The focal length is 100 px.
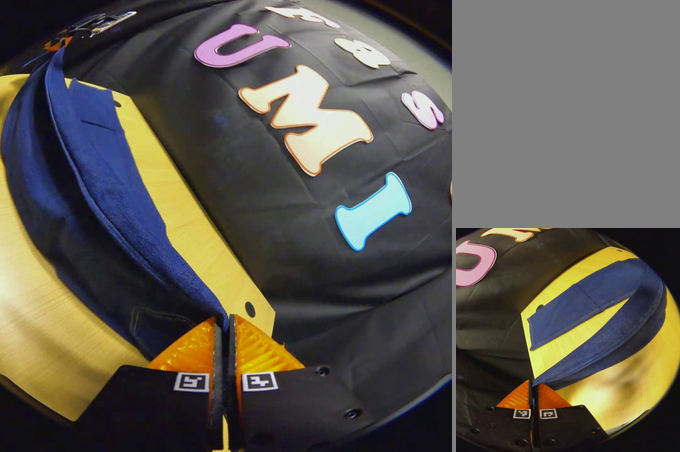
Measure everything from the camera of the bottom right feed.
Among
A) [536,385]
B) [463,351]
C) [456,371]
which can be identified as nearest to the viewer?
[536,385]

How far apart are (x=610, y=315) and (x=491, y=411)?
351 millimetres

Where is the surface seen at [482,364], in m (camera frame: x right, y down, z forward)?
(-0.636, 0.226, 0.532)

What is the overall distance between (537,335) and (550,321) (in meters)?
0.091

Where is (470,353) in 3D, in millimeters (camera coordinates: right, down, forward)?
(-739, 121, 484)

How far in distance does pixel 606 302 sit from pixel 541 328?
30.3 cm

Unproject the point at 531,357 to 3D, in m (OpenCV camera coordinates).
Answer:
(-0.158, 0.089, 0.419)

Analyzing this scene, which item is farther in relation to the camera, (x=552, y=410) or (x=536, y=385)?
(x=536, y=385)

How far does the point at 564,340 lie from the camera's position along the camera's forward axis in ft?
1.176

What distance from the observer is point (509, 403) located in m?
0.066

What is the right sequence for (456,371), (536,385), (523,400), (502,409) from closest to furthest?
1. (502,409)
2. (523,400)
3. (536,385)
4. (456,371)

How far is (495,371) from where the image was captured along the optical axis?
1.990ft

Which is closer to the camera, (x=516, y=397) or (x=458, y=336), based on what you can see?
(x=516, y=397)

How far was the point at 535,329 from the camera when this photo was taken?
460mm

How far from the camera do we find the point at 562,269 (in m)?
0.479

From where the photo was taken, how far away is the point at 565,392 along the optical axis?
27.5 centimetres

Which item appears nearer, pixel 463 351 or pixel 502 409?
pixel 502 409

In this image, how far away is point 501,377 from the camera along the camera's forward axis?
2.021 ft

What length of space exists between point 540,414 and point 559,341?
0.321 m

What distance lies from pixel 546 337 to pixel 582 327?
0.522 feet

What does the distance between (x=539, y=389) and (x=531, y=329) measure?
0.413m

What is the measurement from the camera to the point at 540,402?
7.9cm

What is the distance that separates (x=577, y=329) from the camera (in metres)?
0.344
